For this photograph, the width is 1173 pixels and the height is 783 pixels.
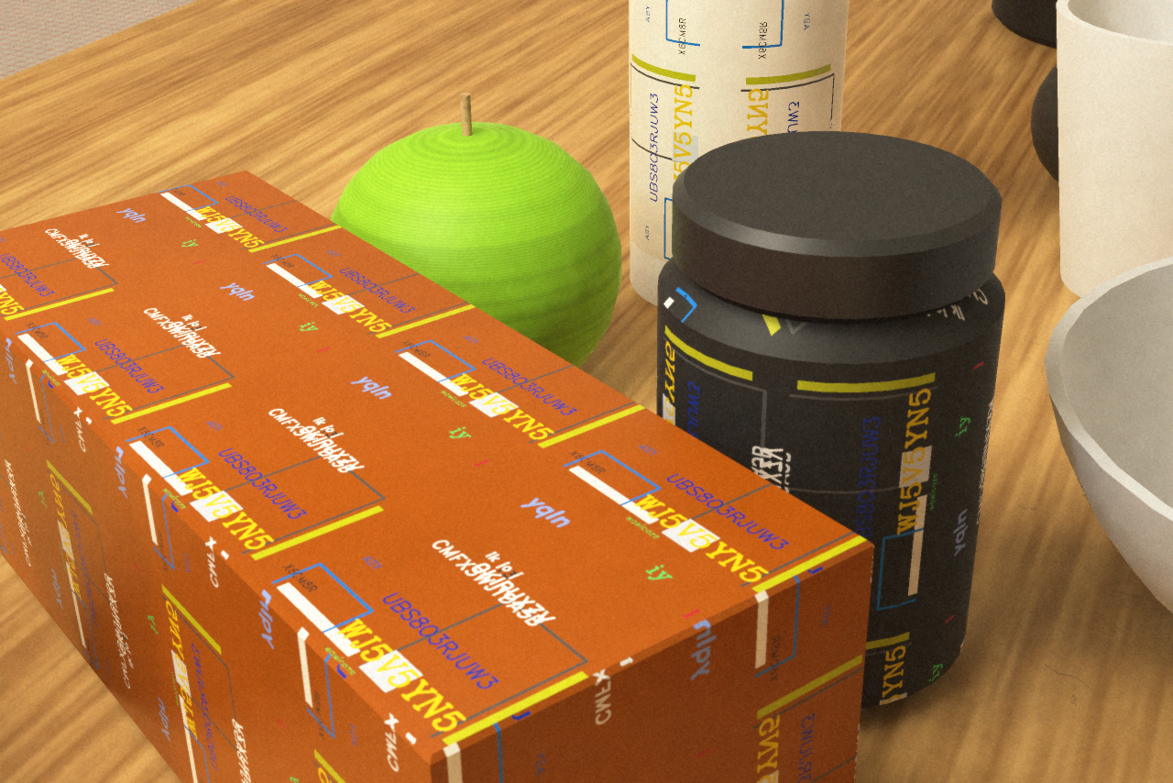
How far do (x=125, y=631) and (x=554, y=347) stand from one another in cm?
13.4

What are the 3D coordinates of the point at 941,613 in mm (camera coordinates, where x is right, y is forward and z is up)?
(66, 298, -41)

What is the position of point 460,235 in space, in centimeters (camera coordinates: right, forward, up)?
(-2.9, 37.3, 3.6)

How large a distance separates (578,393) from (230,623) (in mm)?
72

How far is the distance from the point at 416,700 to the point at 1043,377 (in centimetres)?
26.7

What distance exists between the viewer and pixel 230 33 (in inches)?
28.80

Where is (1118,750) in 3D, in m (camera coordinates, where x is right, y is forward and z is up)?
(0.098, 0.297, -0.066)

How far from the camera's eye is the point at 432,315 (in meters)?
0.305

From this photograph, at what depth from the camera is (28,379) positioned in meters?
0.293

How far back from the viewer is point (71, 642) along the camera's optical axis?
1.077 feet

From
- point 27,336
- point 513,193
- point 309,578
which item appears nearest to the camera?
point 309,578

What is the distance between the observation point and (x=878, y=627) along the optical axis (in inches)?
11.44

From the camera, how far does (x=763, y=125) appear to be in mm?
432

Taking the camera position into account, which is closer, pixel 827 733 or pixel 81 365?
pixel 827 733

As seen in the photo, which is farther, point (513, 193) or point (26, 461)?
point (513, 193)

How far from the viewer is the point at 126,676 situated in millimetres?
301

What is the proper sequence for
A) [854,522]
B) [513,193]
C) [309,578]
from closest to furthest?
[309,578] → [854,522] → [513,193]

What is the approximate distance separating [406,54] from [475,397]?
45.1 centimetres

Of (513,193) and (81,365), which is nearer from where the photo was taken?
(81,365)

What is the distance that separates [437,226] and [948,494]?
14.5 cm

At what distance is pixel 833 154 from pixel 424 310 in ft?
0.270

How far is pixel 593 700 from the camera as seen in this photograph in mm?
210

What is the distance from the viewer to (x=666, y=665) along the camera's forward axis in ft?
0.710
